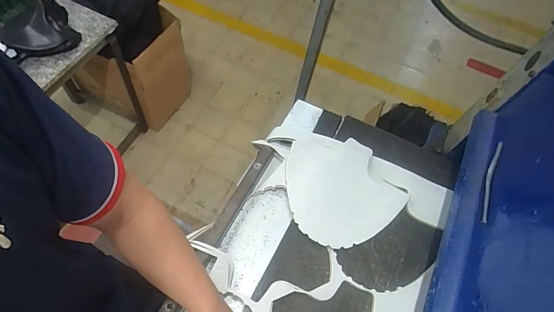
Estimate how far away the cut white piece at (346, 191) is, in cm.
62.4
